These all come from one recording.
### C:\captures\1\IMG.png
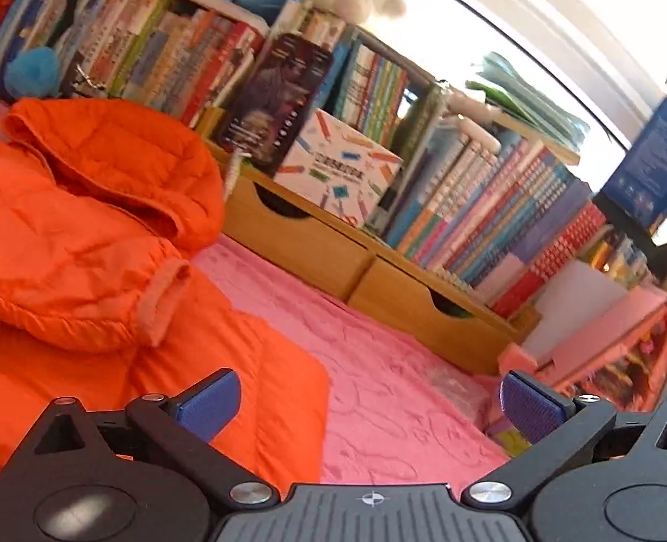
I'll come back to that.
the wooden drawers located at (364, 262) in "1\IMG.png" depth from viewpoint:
0.46 metres
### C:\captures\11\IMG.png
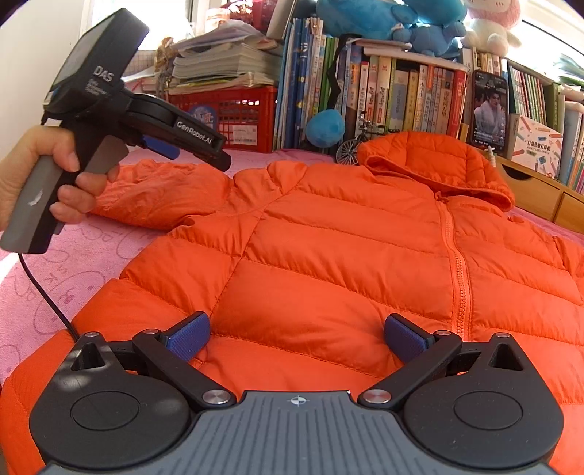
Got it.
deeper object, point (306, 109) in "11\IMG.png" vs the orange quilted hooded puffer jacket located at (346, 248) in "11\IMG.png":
point (306, 109) in "11\IMG.png"
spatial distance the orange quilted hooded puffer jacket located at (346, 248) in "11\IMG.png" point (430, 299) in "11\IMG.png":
0.07 metres
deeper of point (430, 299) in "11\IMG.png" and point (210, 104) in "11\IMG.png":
point (210, 104) in "11\IMG.png"
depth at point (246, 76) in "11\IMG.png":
0.39 metres
